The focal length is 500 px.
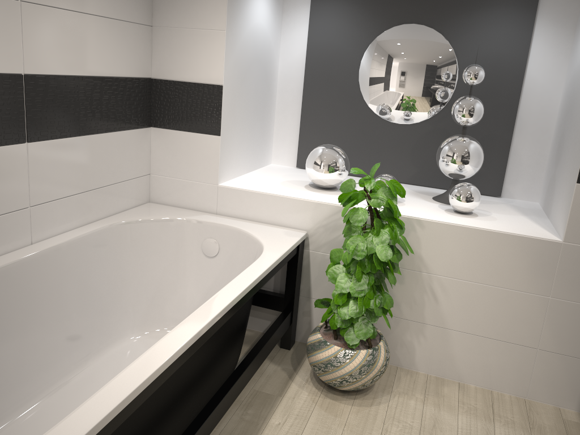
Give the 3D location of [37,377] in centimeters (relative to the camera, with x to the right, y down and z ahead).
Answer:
(-109, 76, 217)

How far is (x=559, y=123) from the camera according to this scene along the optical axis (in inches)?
113

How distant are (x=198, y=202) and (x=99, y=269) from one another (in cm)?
68

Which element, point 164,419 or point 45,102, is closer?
point 164,419

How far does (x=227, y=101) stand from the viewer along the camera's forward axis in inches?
111

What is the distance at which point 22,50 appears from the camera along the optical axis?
2017 millimetres

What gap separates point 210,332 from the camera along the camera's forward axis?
175 cm

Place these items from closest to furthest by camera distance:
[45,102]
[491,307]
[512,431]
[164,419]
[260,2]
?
1. [164,419]
2. [45,102]
3. [512,431]
4. [491,307]
5. [260,2]

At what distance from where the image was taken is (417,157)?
3.27 metres

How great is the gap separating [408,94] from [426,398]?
1782 mm

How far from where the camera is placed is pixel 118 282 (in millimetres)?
2640

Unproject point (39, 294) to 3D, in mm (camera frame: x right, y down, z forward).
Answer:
(-1076, 400, 2156)

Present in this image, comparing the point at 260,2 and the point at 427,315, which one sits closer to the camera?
the point at 427,315

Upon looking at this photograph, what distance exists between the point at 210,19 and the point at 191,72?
301mm

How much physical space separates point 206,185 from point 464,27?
1.81 m

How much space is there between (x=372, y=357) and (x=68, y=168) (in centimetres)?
168

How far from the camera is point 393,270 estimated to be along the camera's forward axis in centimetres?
239

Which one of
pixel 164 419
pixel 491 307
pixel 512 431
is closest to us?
pixel 164 419

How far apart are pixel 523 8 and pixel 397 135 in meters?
1.02

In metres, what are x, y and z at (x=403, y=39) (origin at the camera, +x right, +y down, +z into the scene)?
(0.71, -1.00, 3.12)

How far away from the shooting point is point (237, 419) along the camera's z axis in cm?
222

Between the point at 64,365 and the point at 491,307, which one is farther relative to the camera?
the point at 491,307

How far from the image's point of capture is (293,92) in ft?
11.4
